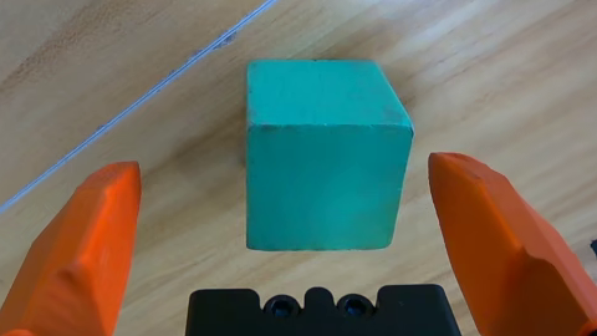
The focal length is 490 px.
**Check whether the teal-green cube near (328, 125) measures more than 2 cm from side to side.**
yep

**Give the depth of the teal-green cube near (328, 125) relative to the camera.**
around 4.6 in

